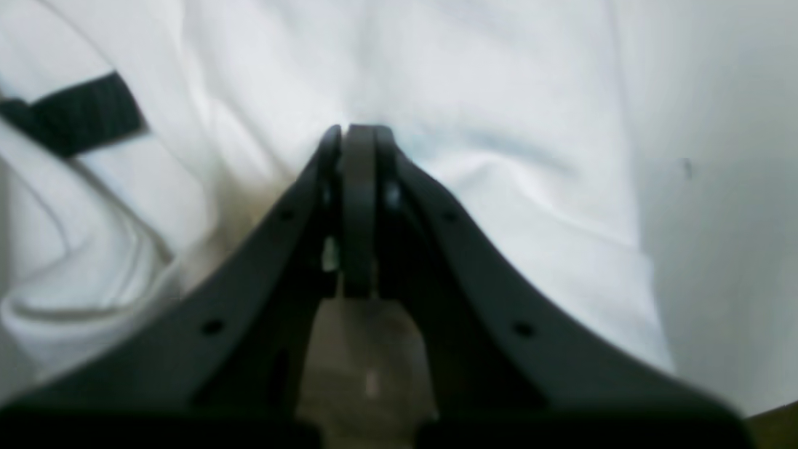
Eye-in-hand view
The true width of the black tag is 24 millimeters.
The actual distance between the white fabric seen at x=452, y=55 and the black tag seen at x=71, y=113 is close to 142 millimeters.
The span of the black tag along its longest direction is 44 millimeters.
